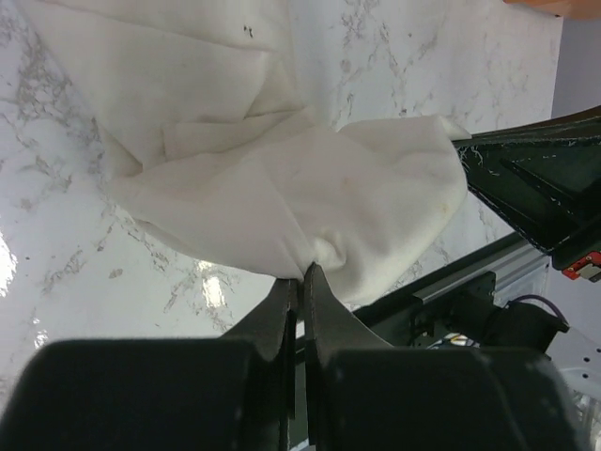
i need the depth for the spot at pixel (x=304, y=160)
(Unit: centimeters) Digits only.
18.2
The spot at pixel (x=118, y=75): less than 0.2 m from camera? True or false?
False.
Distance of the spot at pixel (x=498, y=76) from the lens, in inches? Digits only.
19.9
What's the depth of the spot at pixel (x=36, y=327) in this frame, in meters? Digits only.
0.272
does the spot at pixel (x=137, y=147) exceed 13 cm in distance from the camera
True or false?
True.
